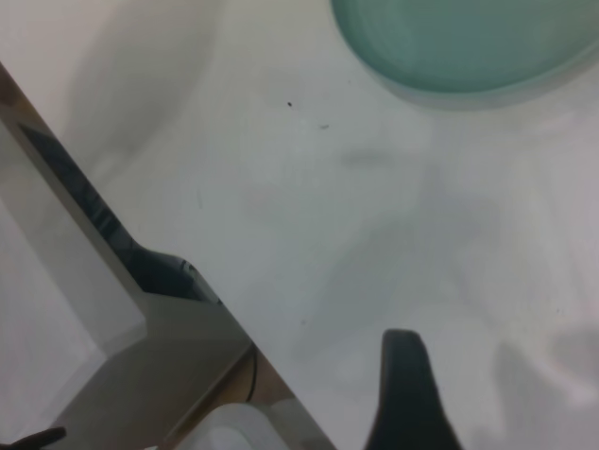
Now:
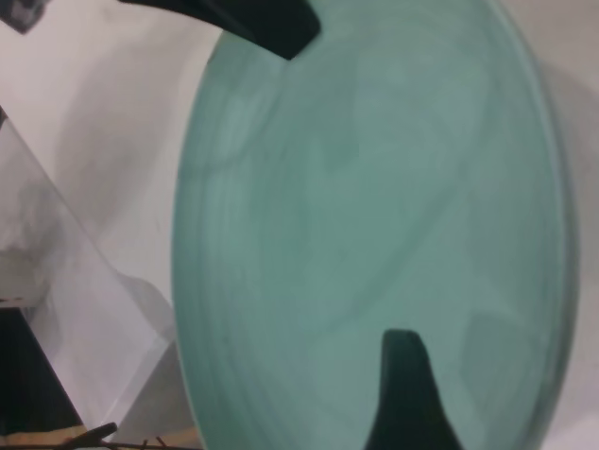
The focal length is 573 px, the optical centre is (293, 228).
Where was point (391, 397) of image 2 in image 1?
on the gripper
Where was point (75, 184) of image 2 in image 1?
[100, 156]
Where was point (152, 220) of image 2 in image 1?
[196, 197]
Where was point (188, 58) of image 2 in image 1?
[256, 45]
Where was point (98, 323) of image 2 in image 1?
[27, 331]
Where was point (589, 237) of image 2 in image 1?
out of view
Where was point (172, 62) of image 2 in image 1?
[237, 48]
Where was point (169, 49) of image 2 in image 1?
[234, 35]
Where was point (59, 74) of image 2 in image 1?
[92, 45]
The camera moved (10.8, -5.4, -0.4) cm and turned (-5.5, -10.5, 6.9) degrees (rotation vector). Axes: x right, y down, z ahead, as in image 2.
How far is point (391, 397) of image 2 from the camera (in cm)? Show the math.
Same point in image 1: it moves with the camera, so can't triangulate
Estimated depth ≈ 9.6 cm
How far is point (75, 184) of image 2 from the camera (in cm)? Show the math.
Same point in image 1: (100, 156)
Lens distortion: small
Corrected for the turn = (100, 156) rotated by (5.5, 10.5, -6.9) degrees = (199, 121)
Parallax in x = 199 − 75 = 124 px
Pixels from centre = 199 − 293 = -94 px
Depth = (focal length × move right − pixels from centre × move ahead) ÷ parallax = (573 × 10.8 − (-94) × (-0.4)) ÷ 124 = (6188.4 − 37.6) ÷ 124 = 6150.8 ÷ 124 = 49.6 cm
